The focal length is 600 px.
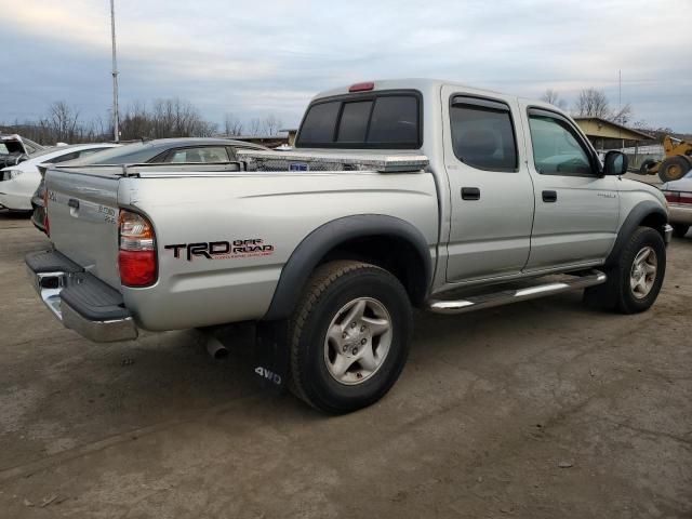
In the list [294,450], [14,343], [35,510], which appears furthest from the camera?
[14,343]

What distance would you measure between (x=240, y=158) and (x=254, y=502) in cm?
326

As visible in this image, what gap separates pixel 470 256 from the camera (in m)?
4.20

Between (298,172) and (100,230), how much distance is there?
110 centimetres

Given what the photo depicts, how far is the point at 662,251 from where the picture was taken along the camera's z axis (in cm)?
600

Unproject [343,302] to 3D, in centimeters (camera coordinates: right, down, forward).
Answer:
(-2, 24, 344)

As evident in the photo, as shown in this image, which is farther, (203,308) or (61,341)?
(61,341)

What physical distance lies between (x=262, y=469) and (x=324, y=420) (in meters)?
0.64

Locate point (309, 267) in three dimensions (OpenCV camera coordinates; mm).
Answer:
(-196, 44, 3256)

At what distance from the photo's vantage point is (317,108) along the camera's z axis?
5262 millimetres

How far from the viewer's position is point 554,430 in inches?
137

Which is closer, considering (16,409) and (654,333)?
(16,409)

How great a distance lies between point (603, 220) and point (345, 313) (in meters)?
2.94

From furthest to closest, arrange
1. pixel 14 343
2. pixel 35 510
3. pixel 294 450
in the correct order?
pixel 14 343, pixel 294 450, pixel 35 510

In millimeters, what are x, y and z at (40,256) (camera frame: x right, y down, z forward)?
(-2020, -18, 3982)

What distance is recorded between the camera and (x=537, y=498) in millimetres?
2811

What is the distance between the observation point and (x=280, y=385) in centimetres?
339

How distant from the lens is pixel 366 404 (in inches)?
145

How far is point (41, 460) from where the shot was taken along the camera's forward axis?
3.12 meters

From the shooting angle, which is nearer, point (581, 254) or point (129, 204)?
point (129, 204)

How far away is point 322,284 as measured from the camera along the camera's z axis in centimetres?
336

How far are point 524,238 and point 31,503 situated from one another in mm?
3571

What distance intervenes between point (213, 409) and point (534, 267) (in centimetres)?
272
